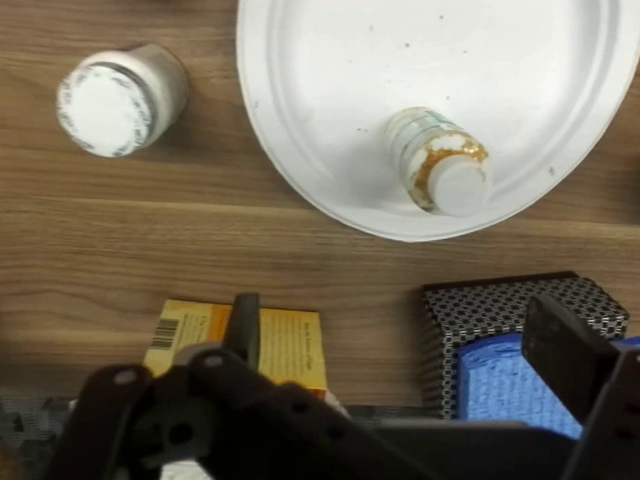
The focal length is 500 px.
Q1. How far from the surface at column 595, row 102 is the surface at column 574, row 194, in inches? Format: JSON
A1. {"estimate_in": 2.6}

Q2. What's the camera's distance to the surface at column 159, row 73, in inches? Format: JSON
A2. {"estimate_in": 9.2}

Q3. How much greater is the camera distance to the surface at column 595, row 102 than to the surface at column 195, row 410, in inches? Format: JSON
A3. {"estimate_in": 7.1}

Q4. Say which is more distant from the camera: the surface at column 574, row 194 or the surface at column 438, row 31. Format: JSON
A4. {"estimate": "surface at column 574, row 194"}

